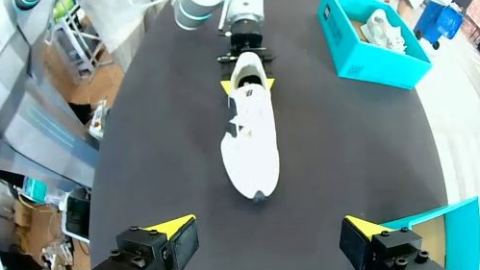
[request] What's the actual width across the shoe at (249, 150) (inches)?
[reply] About 3.6 inches.
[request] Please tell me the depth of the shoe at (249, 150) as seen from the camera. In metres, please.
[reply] About 0.353 metres.
